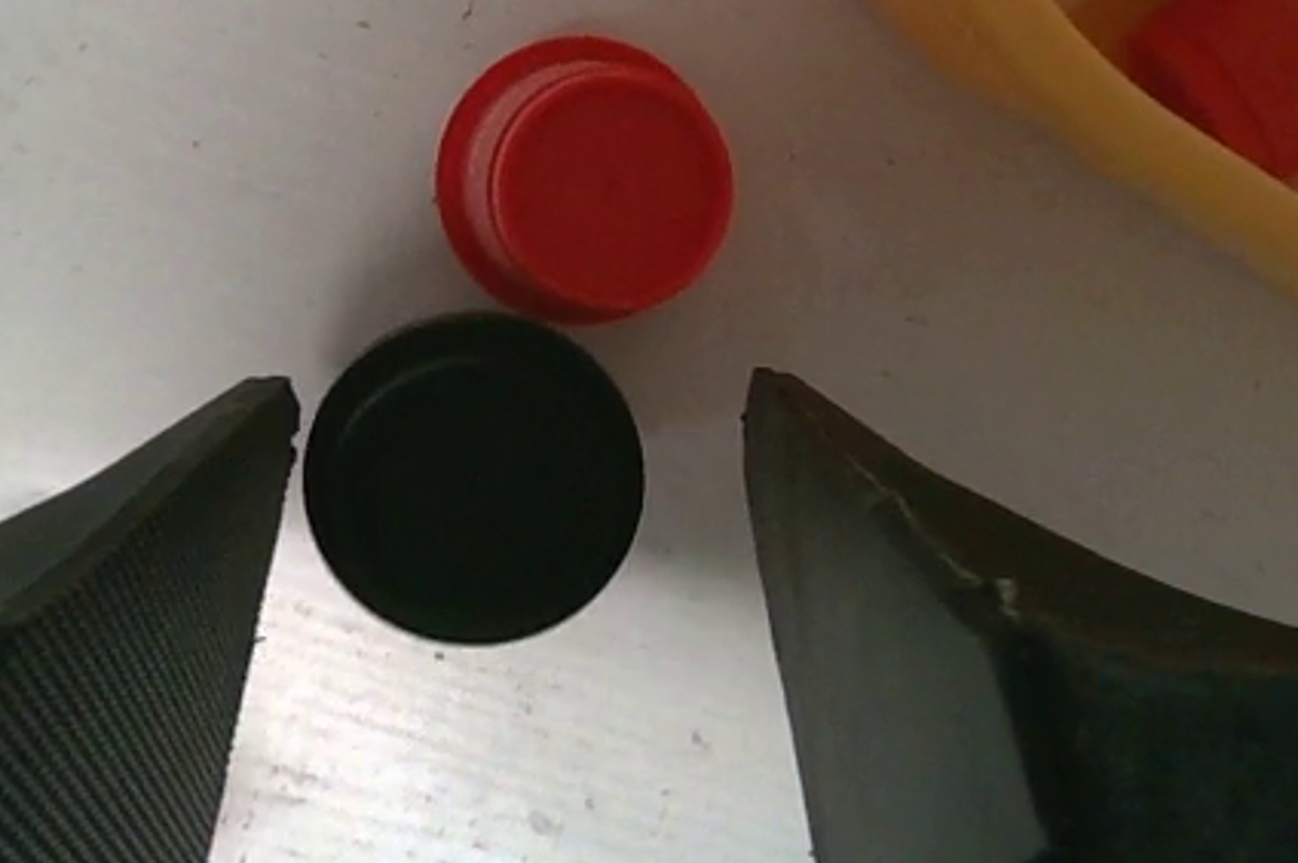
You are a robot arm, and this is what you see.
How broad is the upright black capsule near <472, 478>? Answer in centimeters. 3.4 cm
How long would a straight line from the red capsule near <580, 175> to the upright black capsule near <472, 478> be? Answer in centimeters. 3.2 cm
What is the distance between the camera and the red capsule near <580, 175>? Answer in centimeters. 11.9 cm
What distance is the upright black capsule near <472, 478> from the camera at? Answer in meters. 0.120 m
